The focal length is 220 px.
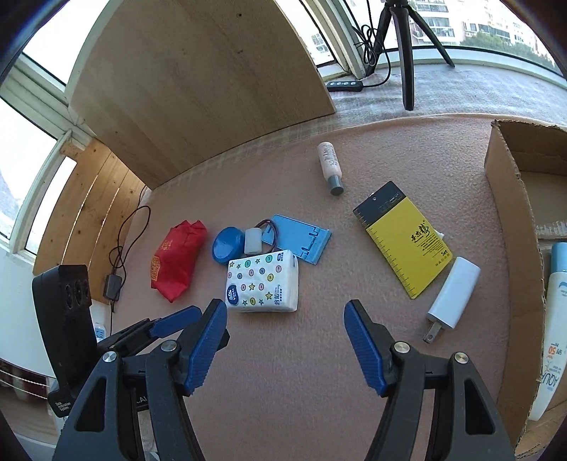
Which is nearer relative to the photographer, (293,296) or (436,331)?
(436,331)

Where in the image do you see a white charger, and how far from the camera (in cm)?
[454,294], 11.1 cm

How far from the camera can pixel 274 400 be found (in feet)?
0.579

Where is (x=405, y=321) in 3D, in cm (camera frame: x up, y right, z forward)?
(-6.0, 9.8, 15.0)

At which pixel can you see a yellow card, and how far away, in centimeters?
(404, 241), 16.6 centimeters

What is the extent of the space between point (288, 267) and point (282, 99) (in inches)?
10.22

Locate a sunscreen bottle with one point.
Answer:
(551, 337)

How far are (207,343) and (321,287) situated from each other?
13.5cm

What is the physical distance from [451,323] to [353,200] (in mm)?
152

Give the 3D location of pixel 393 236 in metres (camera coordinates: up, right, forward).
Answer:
(0.009, 0.094, 0.173)

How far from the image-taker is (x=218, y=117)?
0.328 meters

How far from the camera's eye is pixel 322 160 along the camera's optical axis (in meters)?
0.233

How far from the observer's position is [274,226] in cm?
24.5

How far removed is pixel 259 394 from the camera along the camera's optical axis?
0.608ft

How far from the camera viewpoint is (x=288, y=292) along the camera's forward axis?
0.620 ft

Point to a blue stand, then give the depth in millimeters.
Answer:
(301, 241), 224 millimeters

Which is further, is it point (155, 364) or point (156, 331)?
point (156, 331)

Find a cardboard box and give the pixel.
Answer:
(514, 227)

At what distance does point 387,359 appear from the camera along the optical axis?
0.067 m

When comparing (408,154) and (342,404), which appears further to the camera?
(408,154)

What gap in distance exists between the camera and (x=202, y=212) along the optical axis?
13.78 inches

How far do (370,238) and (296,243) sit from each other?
0.247ft

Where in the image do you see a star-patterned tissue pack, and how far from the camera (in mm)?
[264,282], 198 mm
